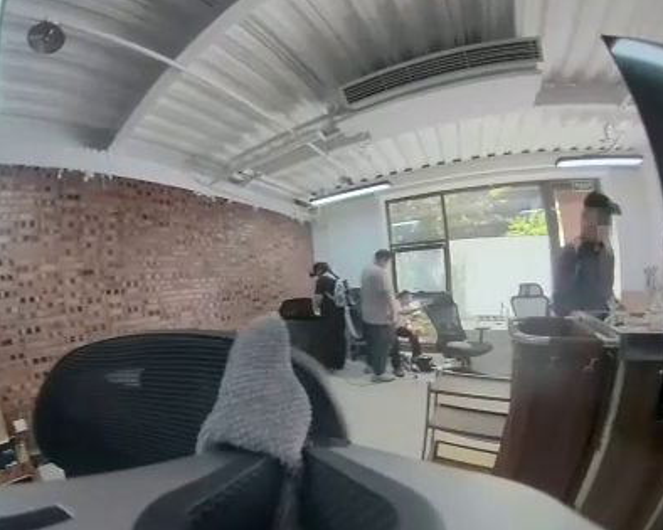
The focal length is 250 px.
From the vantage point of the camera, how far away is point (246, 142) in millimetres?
2558

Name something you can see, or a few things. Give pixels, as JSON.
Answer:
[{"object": "grey cloth", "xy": [254, 387]}]

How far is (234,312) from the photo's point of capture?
2.867 metres

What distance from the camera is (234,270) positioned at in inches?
116.97

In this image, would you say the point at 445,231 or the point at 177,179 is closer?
the point at 177,179

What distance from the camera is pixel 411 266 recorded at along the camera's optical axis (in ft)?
12.844

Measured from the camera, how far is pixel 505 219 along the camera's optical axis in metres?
3.308

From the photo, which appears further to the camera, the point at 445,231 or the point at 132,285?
the point at 445,231

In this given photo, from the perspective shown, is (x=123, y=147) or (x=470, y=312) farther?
(x=470, y=312)

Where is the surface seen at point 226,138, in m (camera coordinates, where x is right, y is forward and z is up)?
(-1.022, 2.409, 1.327)

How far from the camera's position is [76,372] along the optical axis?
150 millimetres

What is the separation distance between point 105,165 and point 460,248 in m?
4.277

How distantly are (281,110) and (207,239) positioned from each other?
5.048 ft

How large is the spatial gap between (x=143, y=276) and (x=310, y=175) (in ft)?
8.327

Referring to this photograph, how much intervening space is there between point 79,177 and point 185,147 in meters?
1.106

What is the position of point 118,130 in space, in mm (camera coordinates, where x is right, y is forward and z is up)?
(-1694, 1633, 1225)

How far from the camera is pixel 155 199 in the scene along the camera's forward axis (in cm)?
216.0

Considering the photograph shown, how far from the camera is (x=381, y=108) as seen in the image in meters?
1.790
